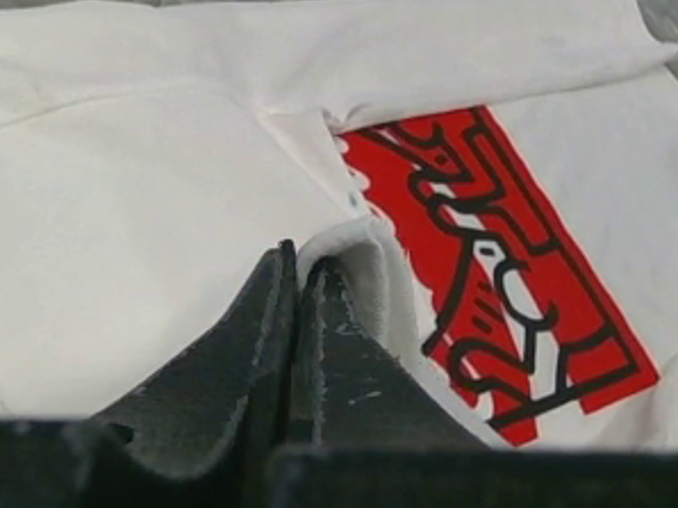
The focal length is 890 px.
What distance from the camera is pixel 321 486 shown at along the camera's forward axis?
0.033 meters

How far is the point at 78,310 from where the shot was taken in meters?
0.352

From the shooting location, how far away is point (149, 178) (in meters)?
0.398

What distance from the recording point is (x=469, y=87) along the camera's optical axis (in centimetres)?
56.0

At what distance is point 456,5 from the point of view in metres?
0.604

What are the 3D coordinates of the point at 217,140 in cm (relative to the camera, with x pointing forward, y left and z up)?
(42.2, 5.8, 5.5)

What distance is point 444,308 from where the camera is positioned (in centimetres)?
44.6

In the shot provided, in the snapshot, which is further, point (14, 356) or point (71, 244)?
point (71, 244)

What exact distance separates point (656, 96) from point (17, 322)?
0.506 metres

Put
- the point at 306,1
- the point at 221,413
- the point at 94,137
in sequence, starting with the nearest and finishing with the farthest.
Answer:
the point at 221,413 < the point at 94,137 < the point at 306,1

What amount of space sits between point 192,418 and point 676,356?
1.558ft

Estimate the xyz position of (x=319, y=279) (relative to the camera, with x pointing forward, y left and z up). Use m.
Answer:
(0.132, 0.003, -0.003)

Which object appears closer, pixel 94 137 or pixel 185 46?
pixel 94 137

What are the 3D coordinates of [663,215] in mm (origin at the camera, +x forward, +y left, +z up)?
(578, -211, 26)

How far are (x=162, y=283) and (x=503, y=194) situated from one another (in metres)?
0.226

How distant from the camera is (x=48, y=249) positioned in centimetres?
36.0

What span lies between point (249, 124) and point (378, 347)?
341 mm

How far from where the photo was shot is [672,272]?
0.549m

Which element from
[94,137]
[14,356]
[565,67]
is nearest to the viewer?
[14,356]

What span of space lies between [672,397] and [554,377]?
0.263 ft

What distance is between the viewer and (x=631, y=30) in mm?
692

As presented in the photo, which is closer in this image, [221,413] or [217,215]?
[221,413]

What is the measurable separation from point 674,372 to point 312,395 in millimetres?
456
